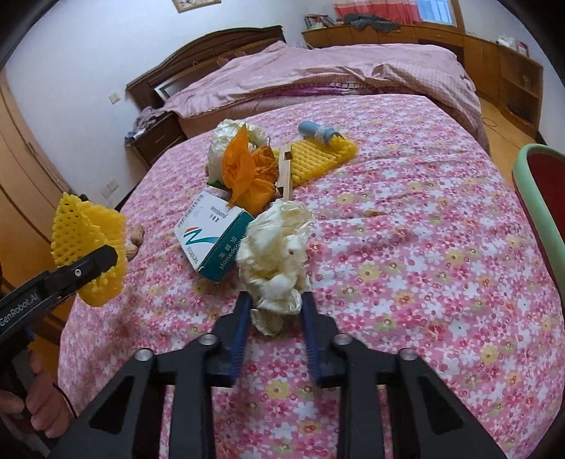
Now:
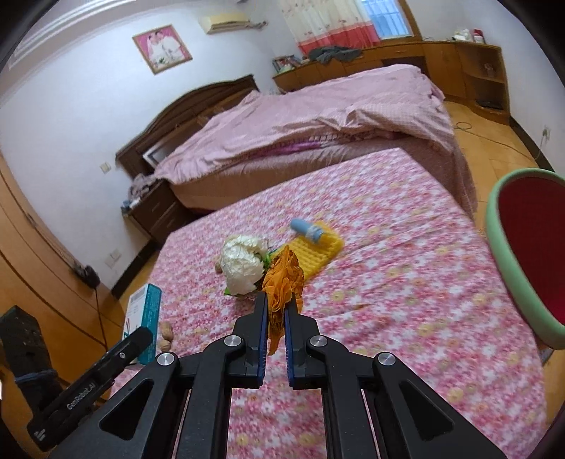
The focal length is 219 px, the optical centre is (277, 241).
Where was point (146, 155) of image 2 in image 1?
[157, 89]
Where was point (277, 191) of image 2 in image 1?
[288, 109]
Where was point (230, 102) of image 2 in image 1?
[254, 47]
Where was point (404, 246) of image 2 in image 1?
[427, 166]
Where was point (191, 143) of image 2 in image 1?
[206, 81]
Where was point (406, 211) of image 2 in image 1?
[430, 139]
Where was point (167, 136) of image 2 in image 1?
[182, 72]
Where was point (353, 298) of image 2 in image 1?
[364, 203]
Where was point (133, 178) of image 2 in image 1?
[141, 110]
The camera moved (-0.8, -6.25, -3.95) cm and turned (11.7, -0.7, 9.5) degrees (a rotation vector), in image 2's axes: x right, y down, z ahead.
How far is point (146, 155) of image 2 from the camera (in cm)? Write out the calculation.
In image 1: (157, 89)
Lens distortion: too large to triangulate
Estimated depth: about 161.0 cm
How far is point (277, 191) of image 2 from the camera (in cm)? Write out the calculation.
In image 1: (288, 109)
Lens distortion: too large to triangulate
Estimated depth: about 40.7 cm
